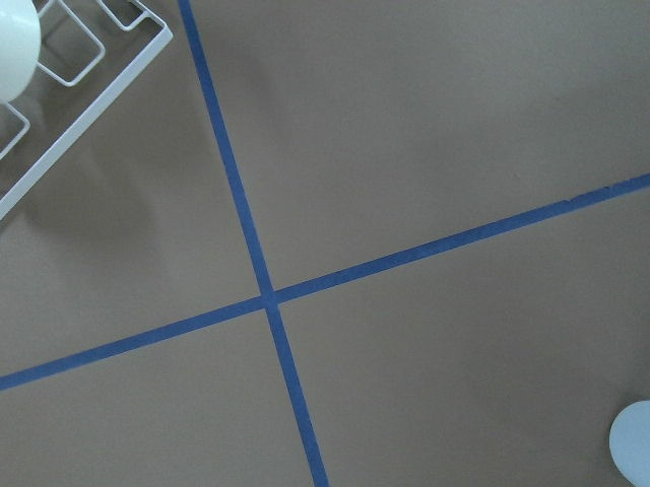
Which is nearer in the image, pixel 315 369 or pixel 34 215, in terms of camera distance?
pixel 315 369

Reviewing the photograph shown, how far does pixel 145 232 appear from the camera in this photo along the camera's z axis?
370mm

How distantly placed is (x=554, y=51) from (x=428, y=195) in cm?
15.5

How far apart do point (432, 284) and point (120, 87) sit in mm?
298

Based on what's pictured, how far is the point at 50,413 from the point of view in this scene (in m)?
0.35

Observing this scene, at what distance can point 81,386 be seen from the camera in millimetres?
352

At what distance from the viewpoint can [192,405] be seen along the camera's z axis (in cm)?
34.4

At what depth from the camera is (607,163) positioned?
0.35m

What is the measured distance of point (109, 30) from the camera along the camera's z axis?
0.40 m

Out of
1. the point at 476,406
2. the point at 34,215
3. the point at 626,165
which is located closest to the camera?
the point at 476,406

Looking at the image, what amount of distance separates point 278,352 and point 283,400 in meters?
0.03

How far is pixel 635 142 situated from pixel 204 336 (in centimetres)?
35.5

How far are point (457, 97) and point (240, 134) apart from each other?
0.572 feet

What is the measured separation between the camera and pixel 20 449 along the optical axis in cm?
34.8

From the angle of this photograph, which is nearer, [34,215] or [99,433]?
[99,433]

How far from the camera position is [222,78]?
38.9 centimetres

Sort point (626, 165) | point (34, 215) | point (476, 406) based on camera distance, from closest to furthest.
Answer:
point (476, 406) < point (626, 165) < point (34, 215)

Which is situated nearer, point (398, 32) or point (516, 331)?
point (516, 331)

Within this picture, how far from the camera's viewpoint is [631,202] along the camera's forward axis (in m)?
0.35

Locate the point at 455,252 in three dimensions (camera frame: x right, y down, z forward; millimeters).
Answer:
(96, 4, 350)

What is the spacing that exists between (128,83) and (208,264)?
17.0cm

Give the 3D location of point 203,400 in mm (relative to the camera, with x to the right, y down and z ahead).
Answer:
(-89, 112, 344)

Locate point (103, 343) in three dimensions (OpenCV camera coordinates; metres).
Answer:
(-0.168, 0.074, 0.357)
